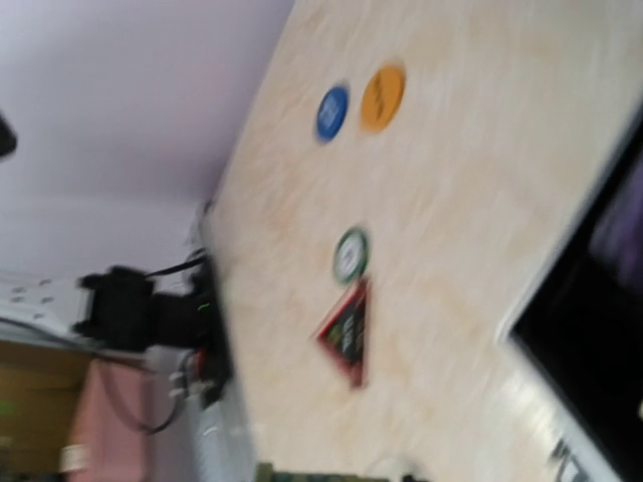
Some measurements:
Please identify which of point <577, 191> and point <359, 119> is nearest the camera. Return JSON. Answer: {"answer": "point <577, 191>"}
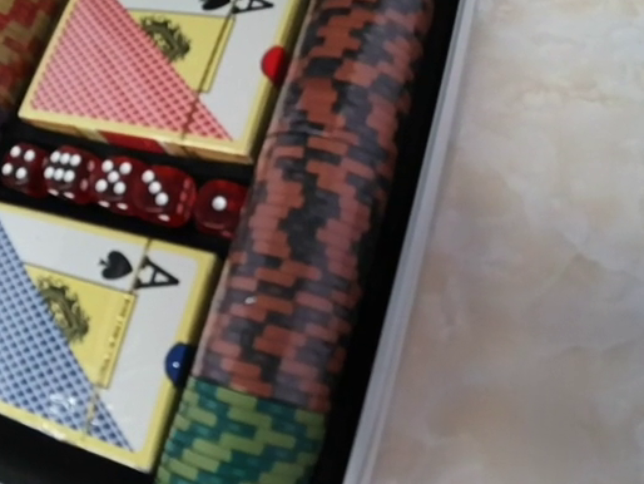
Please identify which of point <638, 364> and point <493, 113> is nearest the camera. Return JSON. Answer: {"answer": "point <638, 364>"}
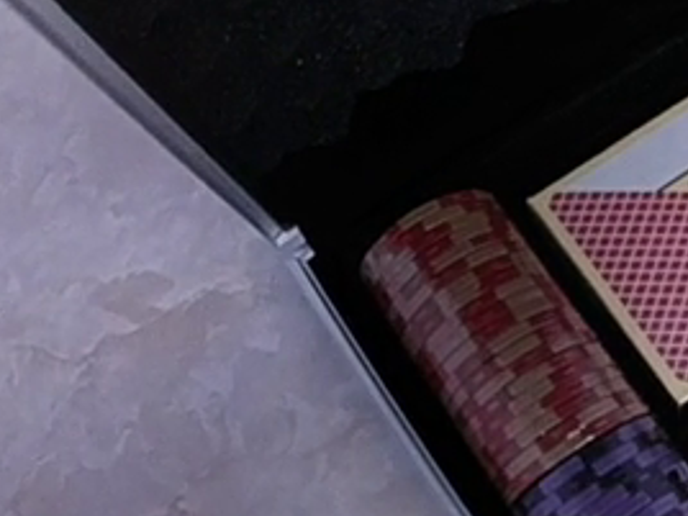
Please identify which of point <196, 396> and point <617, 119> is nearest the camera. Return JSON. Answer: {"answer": "point <617, 119>"}
